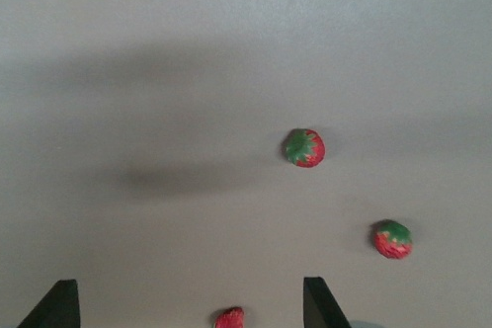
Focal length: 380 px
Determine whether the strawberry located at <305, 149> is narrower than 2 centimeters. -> No.
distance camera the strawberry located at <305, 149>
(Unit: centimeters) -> 32.0 centimeters.
